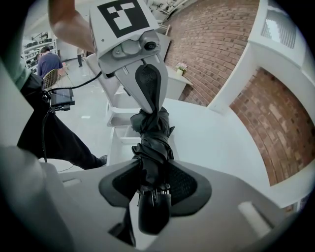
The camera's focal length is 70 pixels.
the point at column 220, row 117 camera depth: 44.3cm
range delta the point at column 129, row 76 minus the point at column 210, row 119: -28.4cm
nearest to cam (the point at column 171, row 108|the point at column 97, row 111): The point at column 171, row 108
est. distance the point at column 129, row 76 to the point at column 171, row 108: 26.7cm
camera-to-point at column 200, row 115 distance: 38.0cm
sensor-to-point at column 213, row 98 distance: 64.9cm
